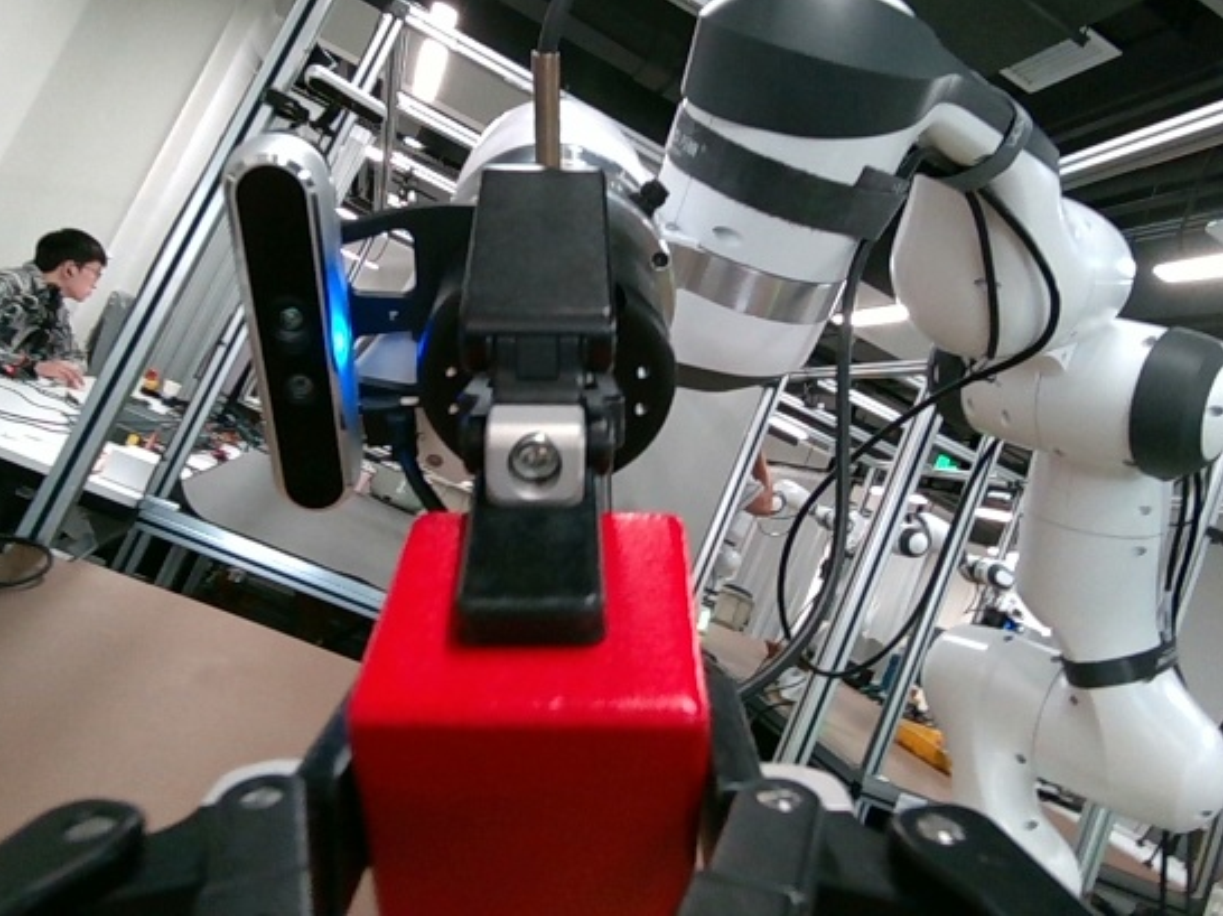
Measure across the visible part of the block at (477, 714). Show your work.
Physical size ≈ 5.0 cm
Opposite edges: (348, 714), (708, 714)
Apparent size = 708 − 348 = 360 px
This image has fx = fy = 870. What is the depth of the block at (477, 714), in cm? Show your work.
Distance from the camera = focal length × physical size / apparent size = 870 × 5.0 / 360 = 12.1 cm
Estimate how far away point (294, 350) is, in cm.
20.2
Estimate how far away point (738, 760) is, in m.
0.126
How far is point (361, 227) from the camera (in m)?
0.224
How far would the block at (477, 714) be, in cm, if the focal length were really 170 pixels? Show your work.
Distance from the camera = focal length × physical size / apparent size = 170 × 5.0 / 360 = 2.4 cm
